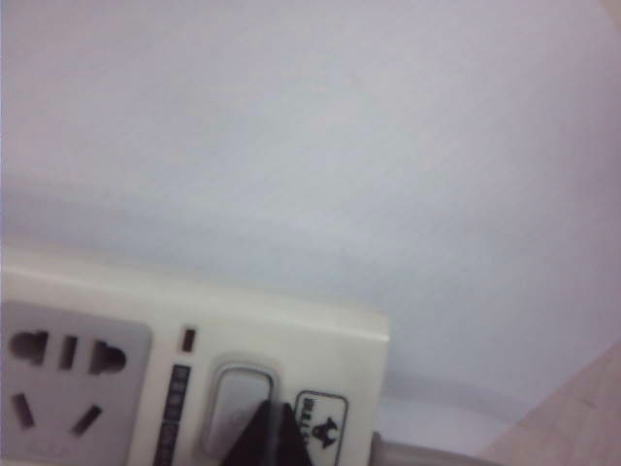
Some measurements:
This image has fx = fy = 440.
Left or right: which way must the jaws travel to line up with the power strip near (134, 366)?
left
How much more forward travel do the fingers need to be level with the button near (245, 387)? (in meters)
That'd be 0.008m.
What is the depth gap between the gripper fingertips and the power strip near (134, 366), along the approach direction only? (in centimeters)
0.8cm ahead.
